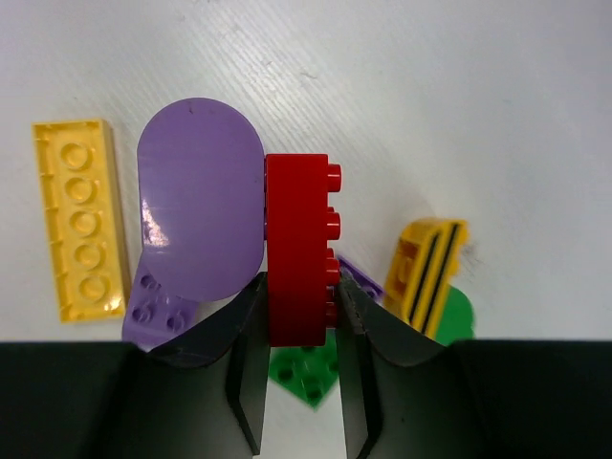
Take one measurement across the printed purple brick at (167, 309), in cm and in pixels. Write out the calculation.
Actual size: about 3.1 cm
Endpoints: (129, 300), (194, 317)
Size in pixels = sqrt((194 - 129)^2 + (317 - 300)^2) = 67 px
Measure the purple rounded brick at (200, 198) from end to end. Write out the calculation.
Actual size: about 6.2 cm
Endpoints: (200, 98), (200, 300)
Size in pixels = 300 - 98 = 202 px
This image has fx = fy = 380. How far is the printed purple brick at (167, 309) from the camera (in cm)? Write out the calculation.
Depth = focal length * actual size / size in pixels = 380 * 3.1 / 67 = 17.6 cm
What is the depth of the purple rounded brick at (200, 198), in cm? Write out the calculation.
Depth = focal length * actual size / size in pixels = 380 * 6.2 / 202 = 11.7 cm
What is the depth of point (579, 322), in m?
0.221
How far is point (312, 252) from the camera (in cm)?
11.9
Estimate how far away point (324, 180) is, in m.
0.116
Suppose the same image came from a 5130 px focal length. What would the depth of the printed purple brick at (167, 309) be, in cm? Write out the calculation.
Depth = focal length * actual size / size in pixels = 5130 * 3.1 / 67 = 237.4 cm
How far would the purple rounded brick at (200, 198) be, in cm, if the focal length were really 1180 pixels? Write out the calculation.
Depth = focal length * actual size / size in pixels = 1180 * 6.2 / 202 = 36.2 cm
